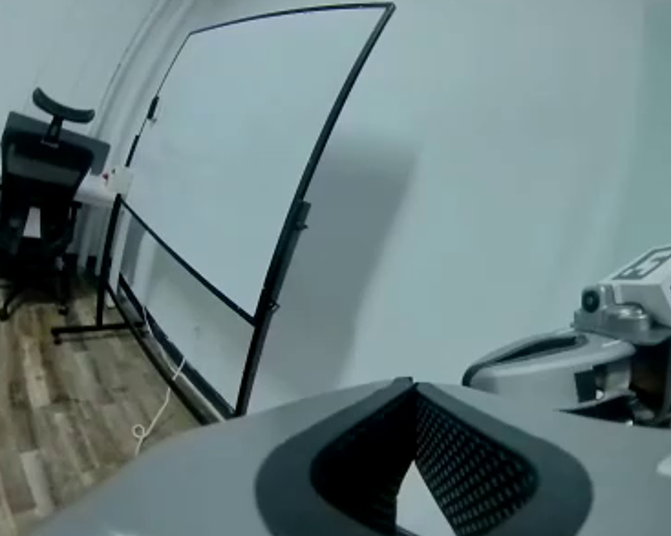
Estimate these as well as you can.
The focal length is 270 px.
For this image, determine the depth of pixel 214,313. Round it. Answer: The camera is 1.42 metres from pixel 214,313.
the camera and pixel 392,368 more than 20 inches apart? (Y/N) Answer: Y
